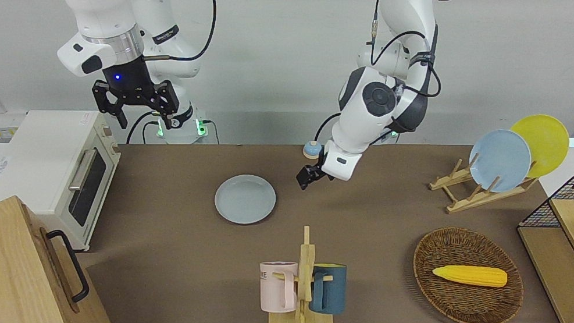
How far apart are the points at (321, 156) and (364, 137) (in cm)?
15.0
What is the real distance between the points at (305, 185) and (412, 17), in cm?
44.5
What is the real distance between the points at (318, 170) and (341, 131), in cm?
14.6
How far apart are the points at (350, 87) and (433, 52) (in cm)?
20.9
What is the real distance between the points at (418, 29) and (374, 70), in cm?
14.0
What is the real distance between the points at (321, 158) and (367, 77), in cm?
20.8
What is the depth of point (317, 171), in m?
0.876
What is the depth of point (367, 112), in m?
0.671
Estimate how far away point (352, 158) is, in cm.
77.9
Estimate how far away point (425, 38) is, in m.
0.767
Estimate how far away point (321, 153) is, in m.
0.844
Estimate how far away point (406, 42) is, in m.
0.813
